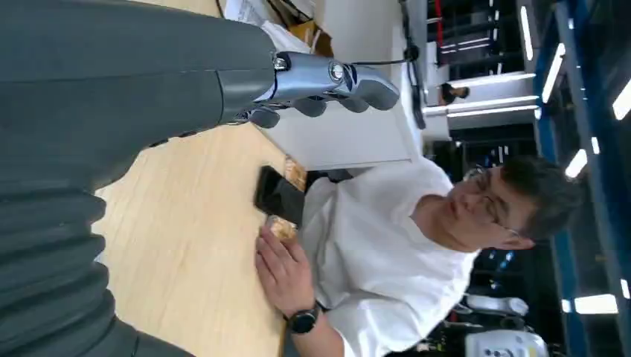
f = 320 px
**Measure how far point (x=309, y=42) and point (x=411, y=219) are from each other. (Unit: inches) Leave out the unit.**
16.6

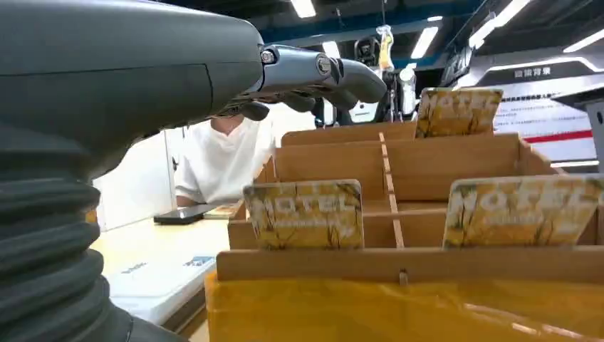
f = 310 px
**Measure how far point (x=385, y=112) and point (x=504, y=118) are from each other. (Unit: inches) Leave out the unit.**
201.6

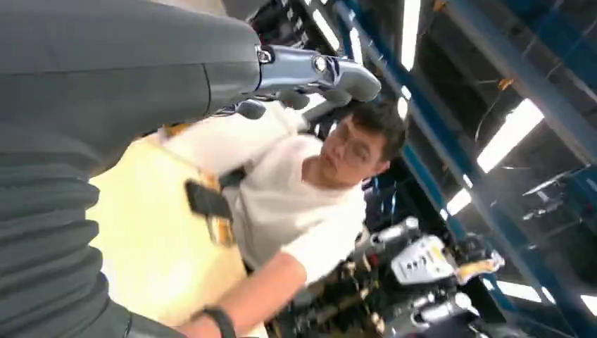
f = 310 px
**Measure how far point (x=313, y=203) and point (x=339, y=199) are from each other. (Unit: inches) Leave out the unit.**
2.7

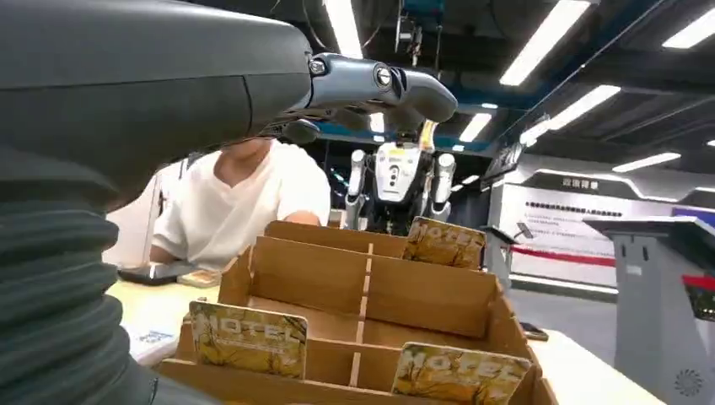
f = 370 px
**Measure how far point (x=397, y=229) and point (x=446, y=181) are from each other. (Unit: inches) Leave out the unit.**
16.7

